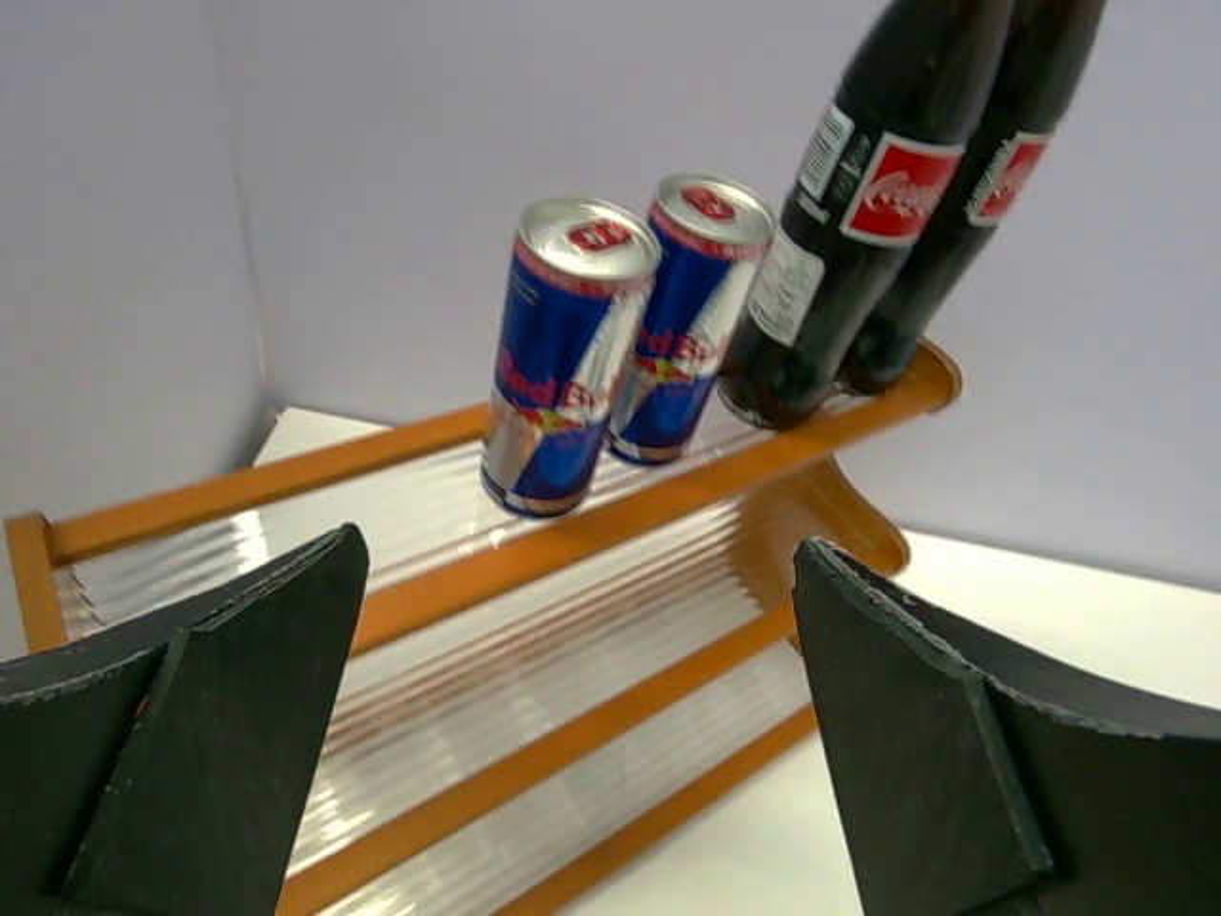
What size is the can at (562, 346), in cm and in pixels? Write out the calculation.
Physical span: about 13.7 cm
Edge pixels: (521, 514), (599, 201)
Span in the image = sqrt((599 - 521)^2 + (514 - 201)^2) = 323 px
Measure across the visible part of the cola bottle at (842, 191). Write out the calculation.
Physical span: about 5.9 cm
Edge pixels: (800, 170), (920, 230)
Span in the image = sqrt((920 - 800)^2 + (230 - 170)^2) = 134 px
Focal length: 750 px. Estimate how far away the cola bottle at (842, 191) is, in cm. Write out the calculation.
Distance = focal length * physical span / span in the image = 750 * 5.9 / 134 = 33.0 cm
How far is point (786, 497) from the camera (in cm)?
62.3
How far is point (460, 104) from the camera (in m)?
0.542
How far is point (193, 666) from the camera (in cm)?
8.9
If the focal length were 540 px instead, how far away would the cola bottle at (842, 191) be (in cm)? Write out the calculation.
Distance = focal length * physical span / span in the image = 540 * 5.9 / 134 = 23.8 cm
